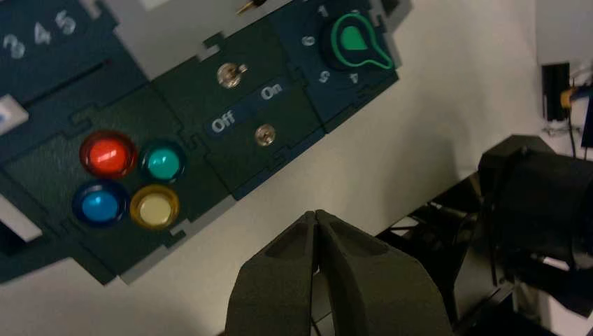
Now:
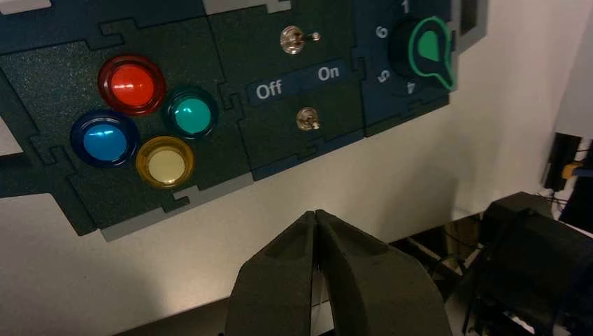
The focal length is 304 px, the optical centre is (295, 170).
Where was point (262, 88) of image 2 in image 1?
[217, 122]
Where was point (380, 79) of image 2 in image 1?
[321, 80]
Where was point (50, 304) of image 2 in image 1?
out of view
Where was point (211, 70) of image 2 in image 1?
[168, 122]
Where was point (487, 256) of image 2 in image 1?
[491, 206]
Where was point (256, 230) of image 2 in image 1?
[266, 242]
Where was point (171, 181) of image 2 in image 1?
[164, 221]
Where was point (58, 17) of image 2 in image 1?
[37, 122]
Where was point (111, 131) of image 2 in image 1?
[102, 196]
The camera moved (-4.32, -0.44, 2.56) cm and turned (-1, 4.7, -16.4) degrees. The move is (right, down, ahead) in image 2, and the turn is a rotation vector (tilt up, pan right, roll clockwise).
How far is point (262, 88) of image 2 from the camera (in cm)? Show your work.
In image 1: (217, 122)
Lens distortion: small
With the camera's turn undone = (217, 122) rotated by (1, -4.7, 16.4) degrees = (208, 91)
Parallax in x = 208 - 262 = -54 px
Pixels from centre = 208 - 295 = -87 px
Depth = (focal length * move right - pixels from centre * move ahead) / parallax = (304 * (-4.32) - (-87) * 2.56) / (-54) = (-1313.28 - (-222.72)) / (-54) = -1090.56 / (-54) = 20.2 cm
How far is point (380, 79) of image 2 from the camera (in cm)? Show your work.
In image 1: (321, 80)
Lens distortion: small
With the camera's turn undone = (321, 80) rotated by (1, -4.7, 16.4) degrees = (321, 82)
Parallax in x = 321 - 380 = -59 px
Pixels from centre = 321 - 295 = 26 px
Depth = (focal length * move right - pixels from centre * move ahead) / parallax = (304 * (-4.32) - 26 * 2.56) / (-59) = (-1313.28 - 66.56) / (-59) = -1379.84 / (-59) = 23.4 cm
